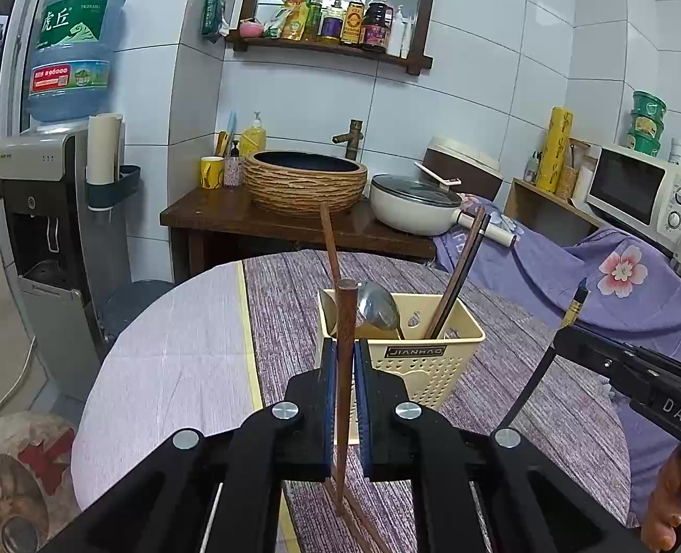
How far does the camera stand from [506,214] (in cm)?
130.9

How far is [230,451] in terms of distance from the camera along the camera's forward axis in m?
0.065

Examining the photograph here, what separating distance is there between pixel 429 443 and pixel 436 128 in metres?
1.291

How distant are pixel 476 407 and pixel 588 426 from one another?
0.198 meters

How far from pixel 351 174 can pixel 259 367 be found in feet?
2.047

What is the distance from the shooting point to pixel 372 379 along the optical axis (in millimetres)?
95

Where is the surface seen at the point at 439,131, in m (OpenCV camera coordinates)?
(0.390, -0.572, 1.146)

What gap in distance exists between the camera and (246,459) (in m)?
0.063

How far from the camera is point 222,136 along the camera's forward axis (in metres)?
1.063

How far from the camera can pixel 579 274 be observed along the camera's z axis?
760 mm

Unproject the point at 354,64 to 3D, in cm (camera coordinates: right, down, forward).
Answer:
(5.0, -78.0, 101.2)

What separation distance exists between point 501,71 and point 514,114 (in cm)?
19.4

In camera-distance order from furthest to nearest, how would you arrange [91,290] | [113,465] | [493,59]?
[493,59]
[91,290]
[113,465]

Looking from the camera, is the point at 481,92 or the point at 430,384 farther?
the point at 481,92

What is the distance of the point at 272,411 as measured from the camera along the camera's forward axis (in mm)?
81

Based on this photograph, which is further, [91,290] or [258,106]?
[258,106]

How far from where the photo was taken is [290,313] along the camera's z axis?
0.497 m

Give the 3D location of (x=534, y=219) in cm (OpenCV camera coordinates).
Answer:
(89.7, -25.8, 129.2)

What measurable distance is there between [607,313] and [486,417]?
0.565 m

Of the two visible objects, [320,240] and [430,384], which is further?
[320,240]

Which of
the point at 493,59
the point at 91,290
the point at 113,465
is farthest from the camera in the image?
the point at 493,59

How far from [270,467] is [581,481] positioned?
42.8 centimetres

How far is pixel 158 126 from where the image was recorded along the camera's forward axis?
0.726 meters
